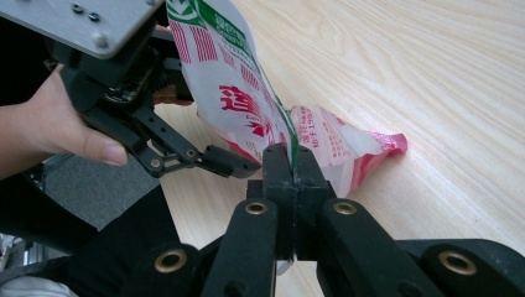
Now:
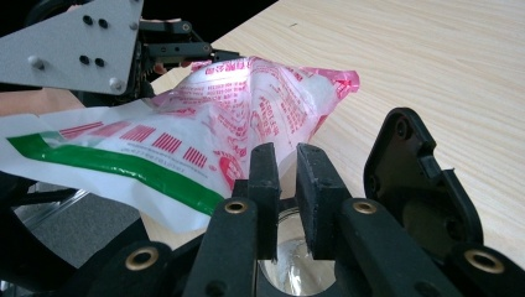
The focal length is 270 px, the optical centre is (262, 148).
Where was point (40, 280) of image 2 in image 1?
[58, 239]
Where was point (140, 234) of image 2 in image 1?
[163, 206]
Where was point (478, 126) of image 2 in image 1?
out of view
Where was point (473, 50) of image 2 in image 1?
out of view
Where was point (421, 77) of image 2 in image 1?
out of view
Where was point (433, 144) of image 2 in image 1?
out of view
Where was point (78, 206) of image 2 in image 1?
hidden
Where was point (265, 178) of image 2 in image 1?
on the gripper
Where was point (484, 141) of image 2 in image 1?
out of view
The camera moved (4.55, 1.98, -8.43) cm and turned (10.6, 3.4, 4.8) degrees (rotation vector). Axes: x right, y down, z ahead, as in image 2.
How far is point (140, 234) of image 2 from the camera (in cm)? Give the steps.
In image 1: (163, 206)
Lens distortion: small
Corrected for the turn = (163, 206) rotated by (-10.6, -3.4, -4.8) degrees = (145, 273)
Shift in y = 273 - 234 = 39 px
Pixels from centre = 273 - 148 = 125 px
Depth = (focal length * move down - pixels from centre * move ahead) / shift = (270 * 1.98 - 125 * (-8.43)) / 39 = (534.6 - (-1053.75)) / 39 = 1588.35 / 39 = 40.7 cm
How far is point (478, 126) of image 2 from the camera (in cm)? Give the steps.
In image 1: out of view, so can't triangulate
Estimated depth ~ 27.4 cm
